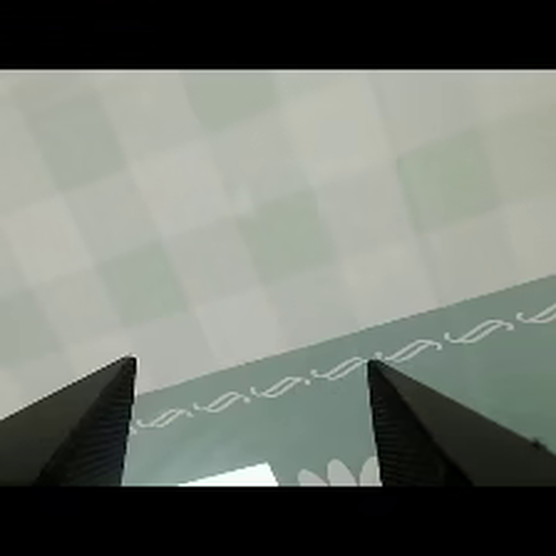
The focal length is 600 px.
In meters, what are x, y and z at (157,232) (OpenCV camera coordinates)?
(-0.051, -0.028, 0.297)

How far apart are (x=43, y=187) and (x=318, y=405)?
18.1 cm

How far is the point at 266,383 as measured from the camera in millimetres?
320

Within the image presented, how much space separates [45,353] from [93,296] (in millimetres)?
48

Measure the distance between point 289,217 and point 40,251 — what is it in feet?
0.429

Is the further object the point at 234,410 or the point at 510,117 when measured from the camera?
the point at 234,410

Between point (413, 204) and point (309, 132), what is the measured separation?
58mm

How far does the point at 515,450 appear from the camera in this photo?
8.1 centimetres

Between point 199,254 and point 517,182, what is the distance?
0.152m

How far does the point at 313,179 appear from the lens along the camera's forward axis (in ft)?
0.910

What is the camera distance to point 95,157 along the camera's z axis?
28.7 centimetres

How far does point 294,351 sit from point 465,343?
86mm

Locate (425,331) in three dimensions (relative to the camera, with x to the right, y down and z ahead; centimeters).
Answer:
(8.3, 2.2, 29.7)

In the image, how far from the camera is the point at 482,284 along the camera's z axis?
285 mm

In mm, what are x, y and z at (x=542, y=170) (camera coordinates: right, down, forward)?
(125, -52, 263)

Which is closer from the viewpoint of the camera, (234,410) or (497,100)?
(497,100)

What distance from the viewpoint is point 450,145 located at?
26.4 cm

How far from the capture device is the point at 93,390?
101mm

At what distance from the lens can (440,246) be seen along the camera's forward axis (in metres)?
0.281

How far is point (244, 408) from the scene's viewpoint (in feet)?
1.073
